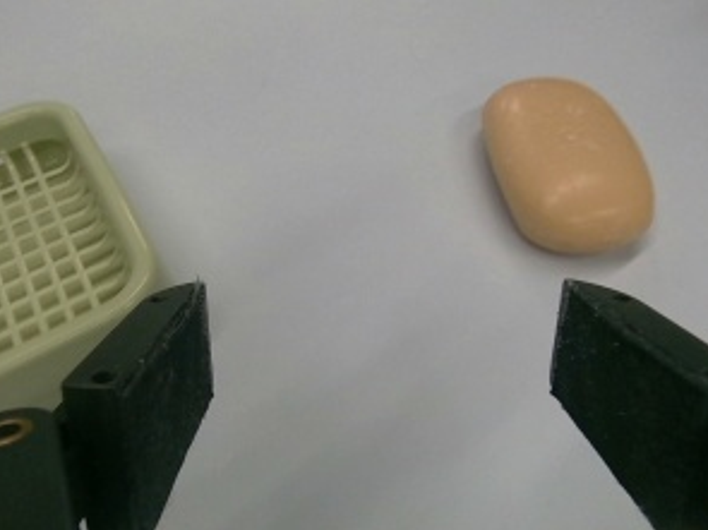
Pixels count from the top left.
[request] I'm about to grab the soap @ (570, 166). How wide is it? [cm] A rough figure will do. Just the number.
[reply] 6
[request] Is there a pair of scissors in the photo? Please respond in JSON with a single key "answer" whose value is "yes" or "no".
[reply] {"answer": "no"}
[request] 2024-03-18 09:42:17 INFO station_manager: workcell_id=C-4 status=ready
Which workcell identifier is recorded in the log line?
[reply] The recorded workcell identifier is C-4.
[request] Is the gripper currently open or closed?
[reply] The gripper is open.
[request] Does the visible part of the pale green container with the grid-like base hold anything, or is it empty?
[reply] The visible part of the pale green container is empty.
